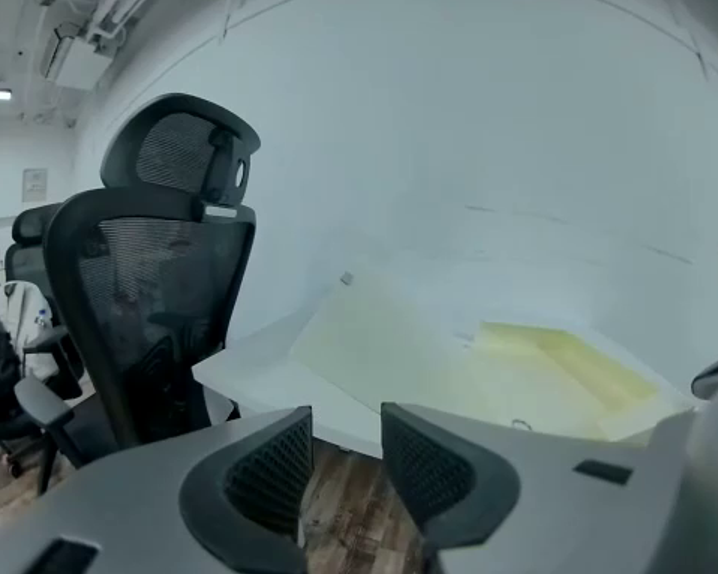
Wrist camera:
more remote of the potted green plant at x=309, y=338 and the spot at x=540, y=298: potted green plant not visible
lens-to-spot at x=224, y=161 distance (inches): 12.9
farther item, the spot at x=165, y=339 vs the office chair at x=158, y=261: spot at x=165, y=339
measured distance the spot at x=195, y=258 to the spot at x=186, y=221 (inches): 4.2
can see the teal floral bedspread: false
